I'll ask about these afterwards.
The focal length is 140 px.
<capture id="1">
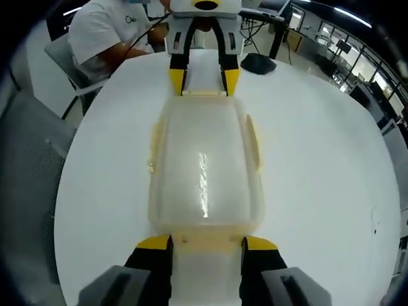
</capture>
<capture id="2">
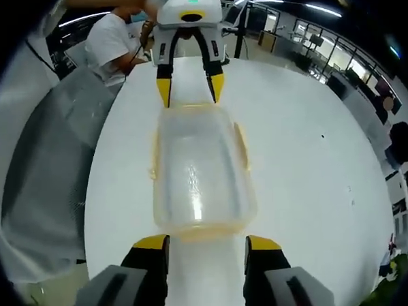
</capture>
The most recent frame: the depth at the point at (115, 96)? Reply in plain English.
Somewhere near 368 millimeters.
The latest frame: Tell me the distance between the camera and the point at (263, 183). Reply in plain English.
228 millimeters, roughly.
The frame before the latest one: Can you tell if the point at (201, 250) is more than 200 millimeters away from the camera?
No.
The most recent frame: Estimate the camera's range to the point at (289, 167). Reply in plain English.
The camera is 249 millimeters from the point at (289, 167).
